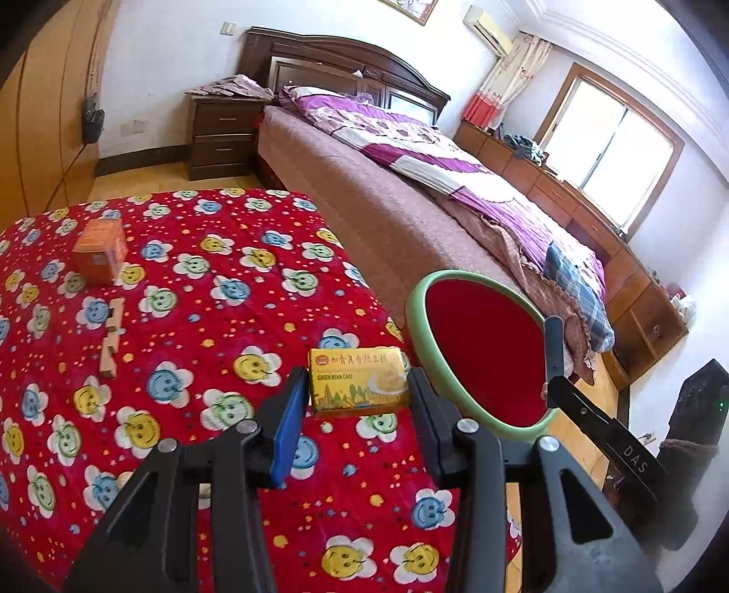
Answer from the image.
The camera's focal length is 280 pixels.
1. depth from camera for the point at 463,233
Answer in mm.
825 mm
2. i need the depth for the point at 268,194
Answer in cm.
38.9 cm
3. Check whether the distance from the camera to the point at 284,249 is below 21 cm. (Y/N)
N
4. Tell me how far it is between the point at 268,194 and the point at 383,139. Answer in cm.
109.6 cm
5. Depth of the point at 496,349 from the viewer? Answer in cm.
41.5 cm
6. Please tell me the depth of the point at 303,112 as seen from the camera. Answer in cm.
124.5 cm
